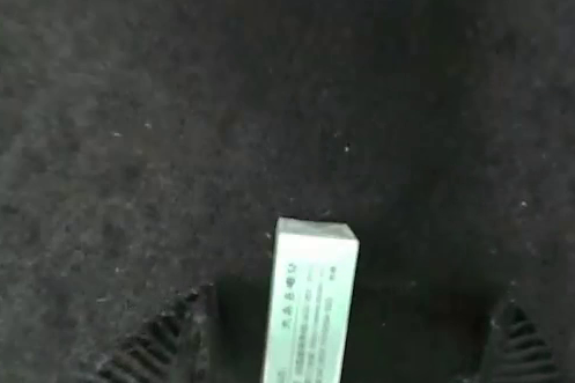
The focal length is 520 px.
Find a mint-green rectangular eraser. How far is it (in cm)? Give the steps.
Location: (303, 361)
Edges: (264, 356), (342, 364)
Size in the image = √((342 − 264)² + (364 − 356)²) = 78 px
Actual size ≈ 1.7 cm
Depth = focal length × actual size ÷ size in the image = 520 × 1.7 ÷ 78 = 11.3 cm
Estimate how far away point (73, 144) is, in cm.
12.6
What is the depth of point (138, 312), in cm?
13.5
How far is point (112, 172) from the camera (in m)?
0.127
